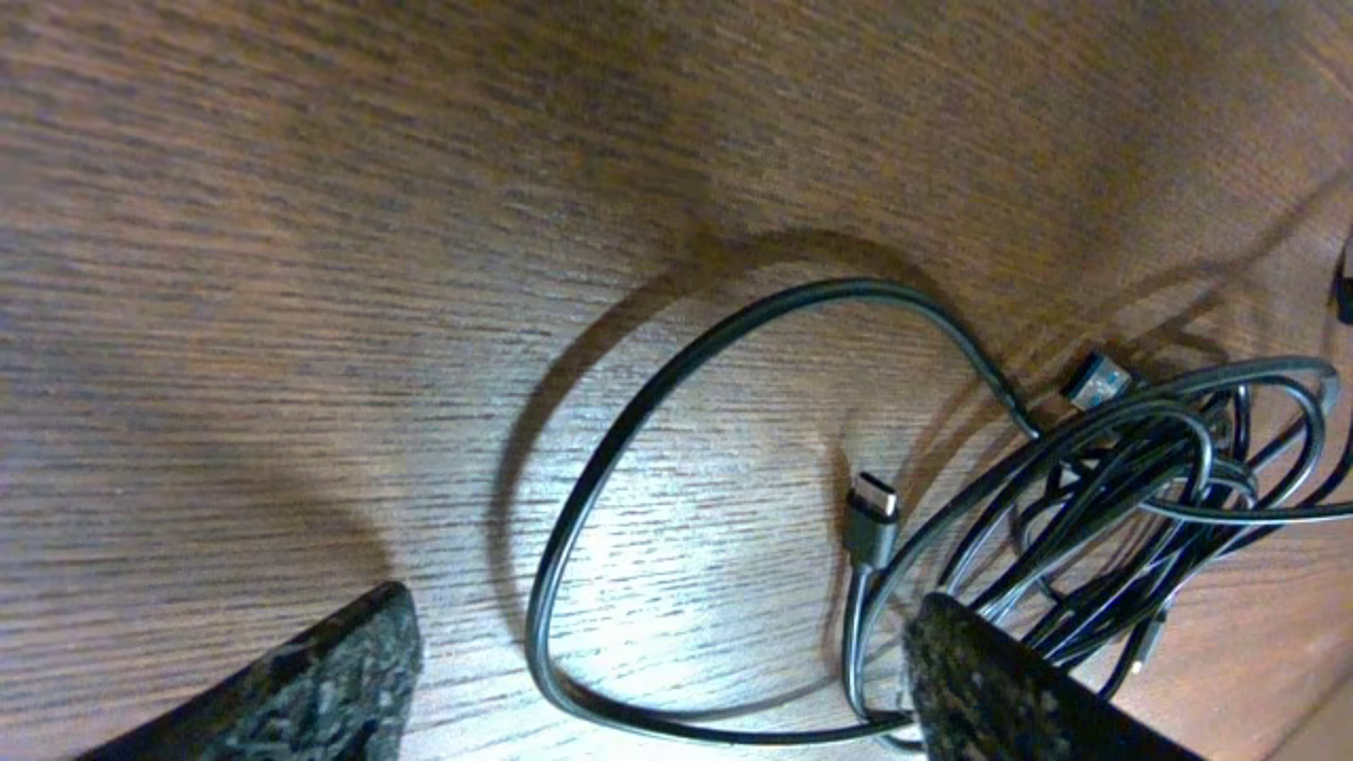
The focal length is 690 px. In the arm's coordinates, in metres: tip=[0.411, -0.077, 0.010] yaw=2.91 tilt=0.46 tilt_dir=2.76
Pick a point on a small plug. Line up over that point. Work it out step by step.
Small plug: pixel (872, 504)
Going straight down, the gripper lands at: (610, 523)
Error right in the picture ≈ 0.054 m
Error up in the picture ≈ -0.013 m (measured in the arm's xy plane; from this camera angle, the point appears above the landing spot)
Picture right, in the arm's axes = (cos(yaw), sin(yaw)) = (cos(2.91), sin(2.91)) = (-0.973, 0.230)
Picture up, in the arm's axes = (-sin(yaw), cos(yaw)) = (-0.230, -0.973)
Move = error right * picture right + error up * picture up = 0.054 * (-0.973, 0.230) + (-0.013) * (-0.230, -0.973) = (-0.050, 0.025) m
Target = tip + move = (0.411, -0.077) + (-0.050, 0.025) = (0.361, -0.052) m
Length of the move = sqrt((-0.050)^2 + 0.025^2) = 0.056 m
Lined up already (within 0.02 m)? 0.056 >= 0.02, so no
